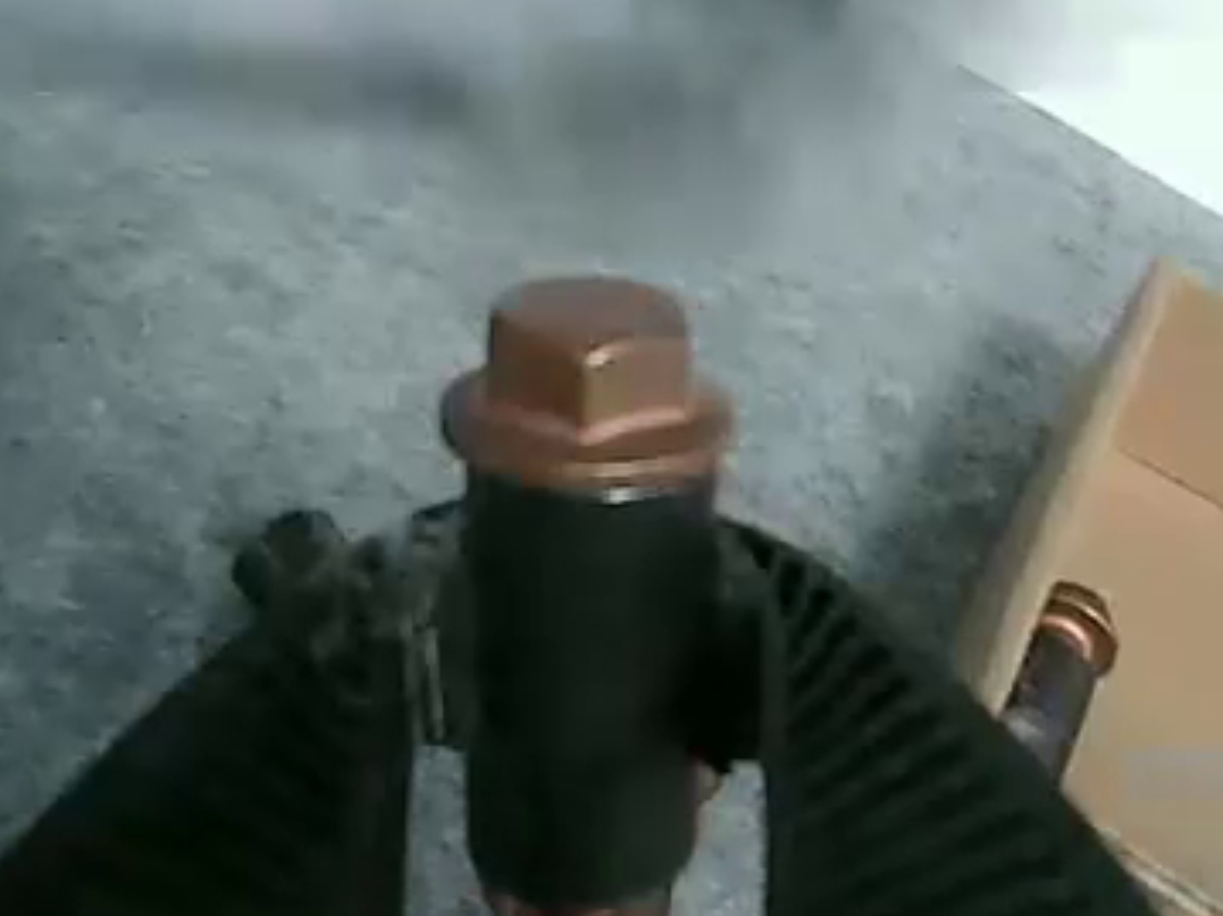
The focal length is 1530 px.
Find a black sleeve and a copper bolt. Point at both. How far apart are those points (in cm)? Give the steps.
Black sleeve: pixel (580, 716), depth ≈ 10.5 cm
Copper bolt: pixel (587, 389), depth ≈ 9.7 cm
Offset in the image plane ≈ 2.3 cm
Depth offset = 10.5 - 9.7 = 0.8 cm
Total distance = sqrt(offset in the image plane^2 + depth offset^2) = sqrt(2.3^2 + 0.8^2) = 2.4 cm
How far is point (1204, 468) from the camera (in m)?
0.34
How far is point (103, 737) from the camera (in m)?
0.22
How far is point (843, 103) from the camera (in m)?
0.45
